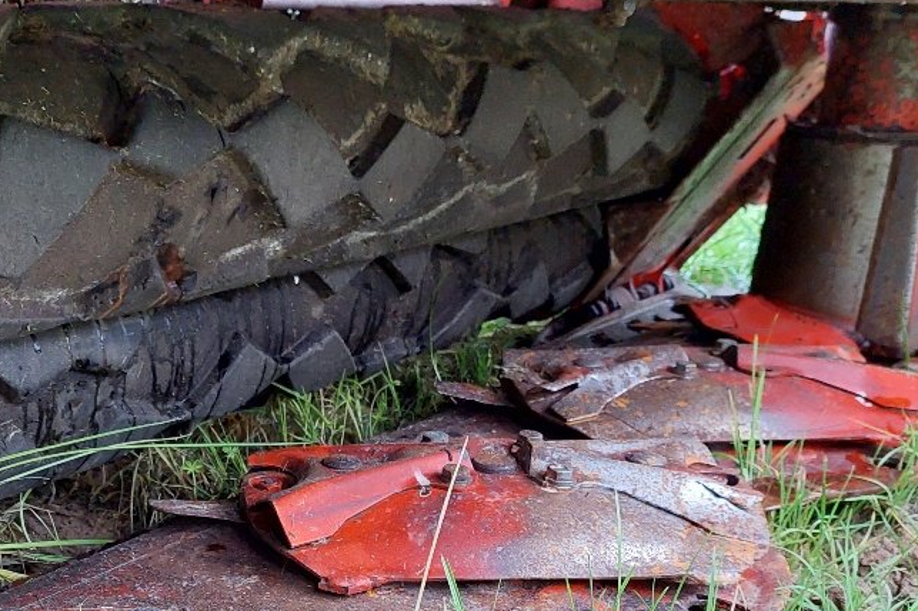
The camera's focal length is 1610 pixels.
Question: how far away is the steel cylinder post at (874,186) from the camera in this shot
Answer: The distance between the lens and the steel cylinder post at (874,186) is 1.54 m.

